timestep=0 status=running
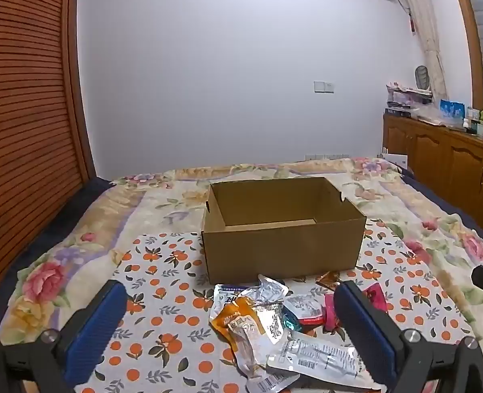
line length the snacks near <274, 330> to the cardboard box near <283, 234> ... 16.4 cm
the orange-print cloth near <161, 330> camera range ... 35.3 cm
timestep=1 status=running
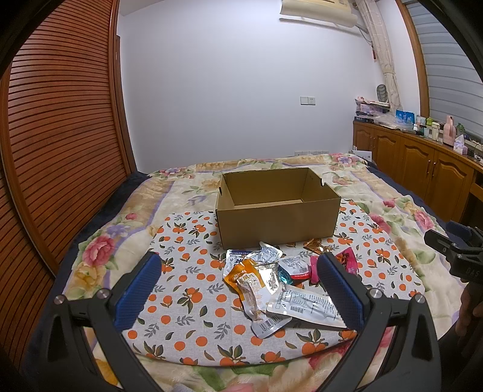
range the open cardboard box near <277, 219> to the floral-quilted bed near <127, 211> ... 55.9 cm
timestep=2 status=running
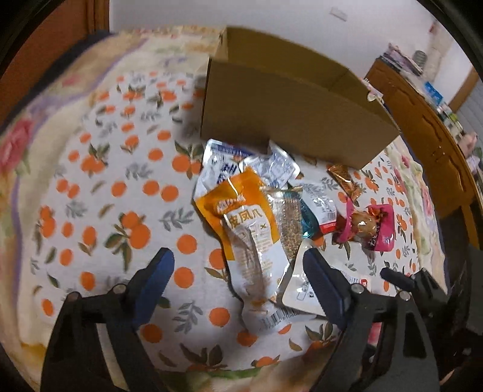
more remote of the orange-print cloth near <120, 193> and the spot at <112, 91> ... The spot at <112, 91>
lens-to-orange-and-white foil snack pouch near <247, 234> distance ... 16.7 cm
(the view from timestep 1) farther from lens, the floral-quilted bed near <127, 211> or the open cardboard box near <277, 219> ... The floral-quilted bed
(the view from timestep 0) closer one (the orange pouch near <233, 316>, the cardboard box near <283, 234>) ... The orange pouch
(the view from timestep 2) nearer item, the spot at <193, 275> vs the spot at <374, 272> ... The spot at <193, 275>
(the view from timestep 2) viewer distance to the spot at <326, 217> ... 21.3 cm
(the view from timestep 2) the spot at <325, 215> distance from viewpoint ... 21.1 cm
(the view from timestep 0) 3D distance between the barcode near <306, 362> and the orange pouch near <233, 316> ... 13.5 cm
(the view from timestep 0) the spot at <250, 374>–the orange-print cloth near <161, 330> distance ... 17.1 cm
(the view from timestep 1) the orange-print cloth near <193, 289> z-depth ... 36.0 cm
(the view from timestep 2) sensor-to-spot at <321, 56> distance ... 29.5 cm
